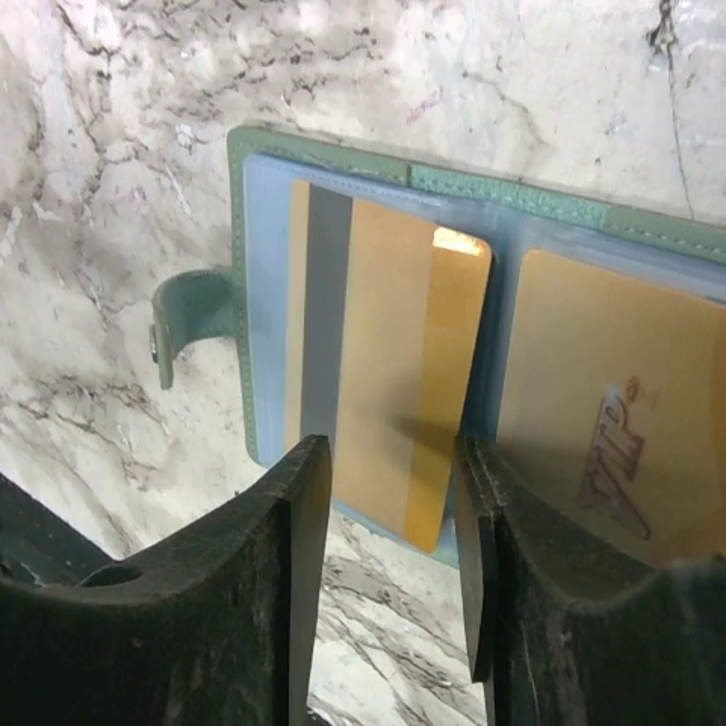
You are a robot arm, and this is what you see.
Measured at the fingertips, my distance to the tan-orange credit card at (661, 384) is 6.0cm.
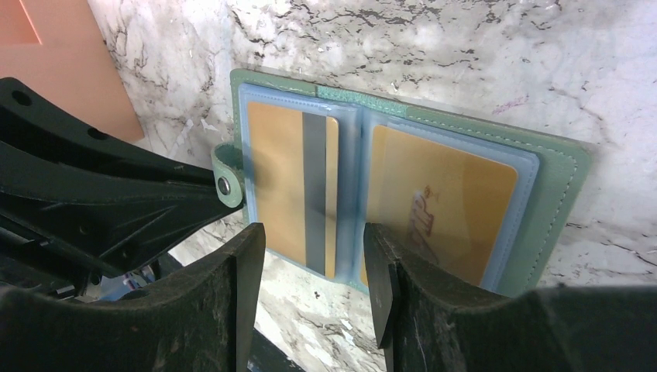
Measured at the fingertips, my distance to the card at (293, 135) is 4.4cm.
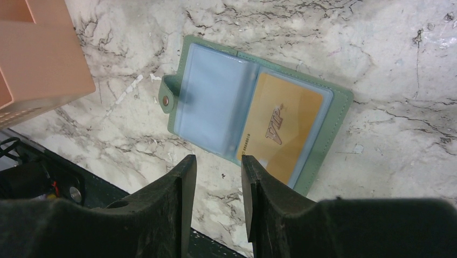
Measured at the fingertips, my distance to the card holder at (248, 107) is 7.1cm.
